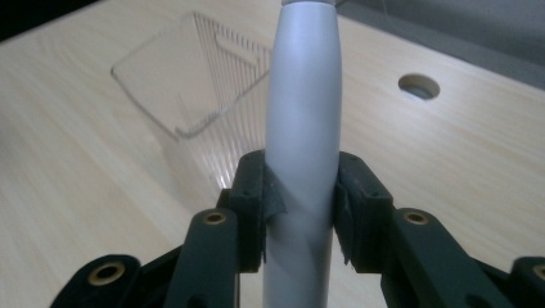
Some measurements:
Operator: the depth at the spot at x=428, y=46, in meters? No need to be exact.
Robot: 1.45 meters
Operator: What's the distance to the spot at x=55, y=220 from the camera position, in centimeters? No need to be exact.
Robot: 26 centimeters
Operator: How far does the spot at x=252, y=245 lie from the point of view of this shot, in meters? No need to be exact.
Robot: 0.07 meters
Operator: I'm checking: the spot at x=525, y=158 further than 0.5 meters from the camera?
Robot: No
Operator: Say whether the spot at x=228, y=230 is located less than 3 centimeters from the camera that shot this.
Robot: No
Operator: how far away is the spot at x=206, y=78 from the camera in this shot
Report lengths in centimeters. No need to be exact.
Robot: 29 centimeters
